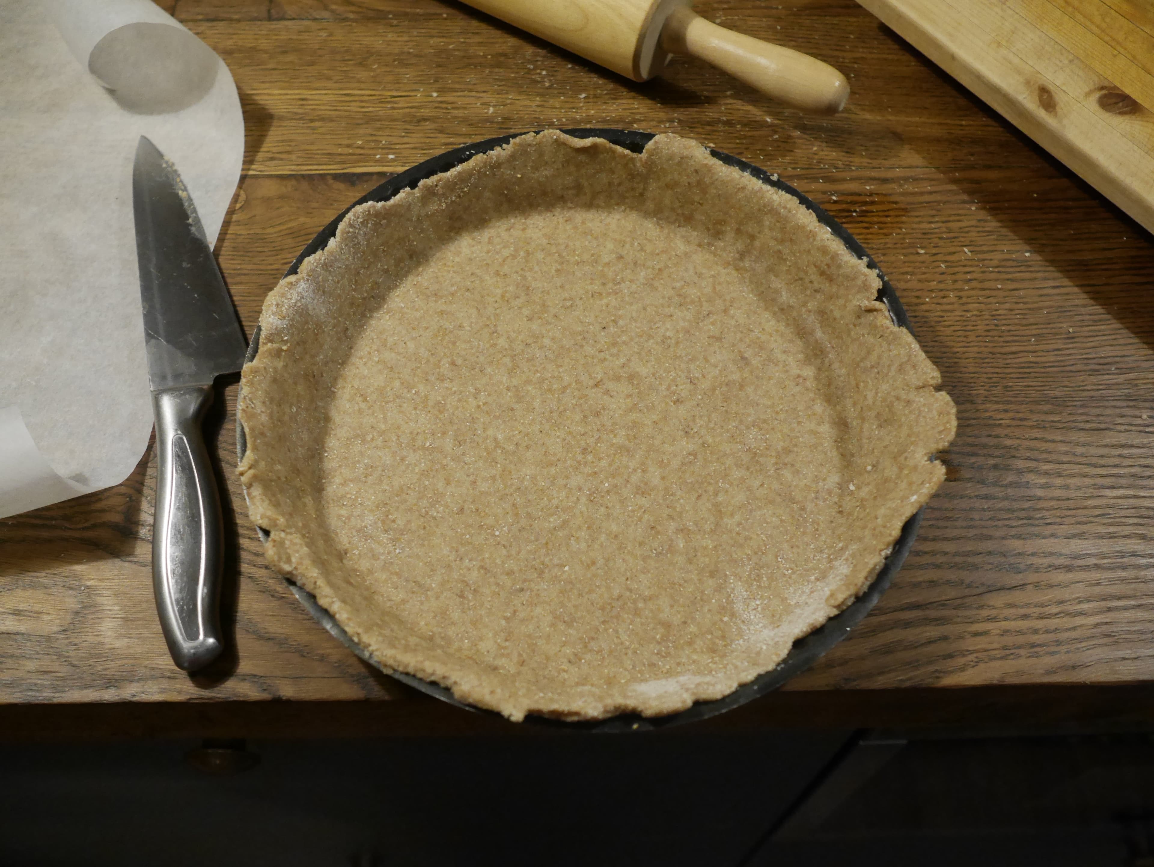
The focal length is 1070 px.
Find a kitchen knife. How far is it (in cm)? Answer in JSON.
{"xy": [184, 400], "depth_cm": 47.1}
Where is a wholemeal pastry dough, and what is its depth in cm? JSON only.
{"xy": [586, 425], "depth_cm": 46.9}
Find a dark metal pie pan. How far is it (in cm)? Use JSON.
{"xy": [800, 647], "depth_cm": 39.4}
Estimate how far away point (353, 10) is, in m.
0.614
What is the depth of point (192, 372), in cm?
48.2
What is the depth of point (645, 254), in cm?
50.5
